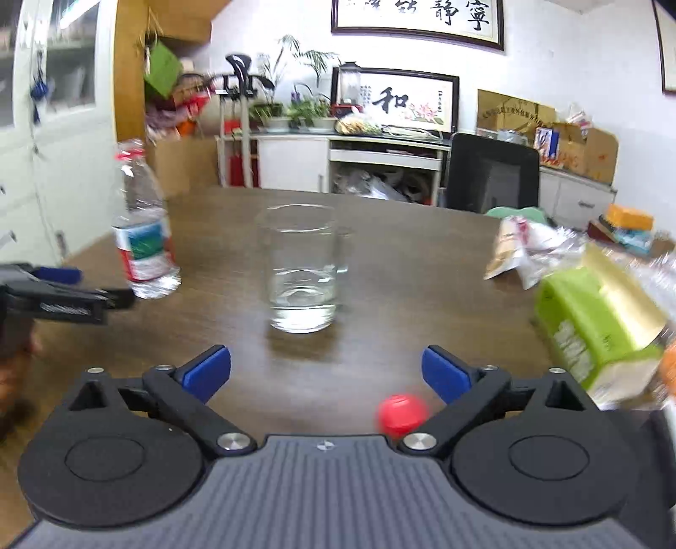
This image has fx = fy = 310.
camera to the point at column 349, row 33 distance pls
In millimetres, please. 1383
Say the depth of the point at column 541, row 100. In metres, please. 1.327
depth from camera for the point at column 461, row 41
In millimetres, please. 1362
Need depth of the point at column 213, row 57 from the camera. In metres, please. 1.552
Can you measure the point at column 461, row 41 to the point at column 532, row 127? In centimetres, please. 69.4
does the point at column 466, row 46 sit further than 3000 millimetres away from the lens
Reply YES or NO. NO
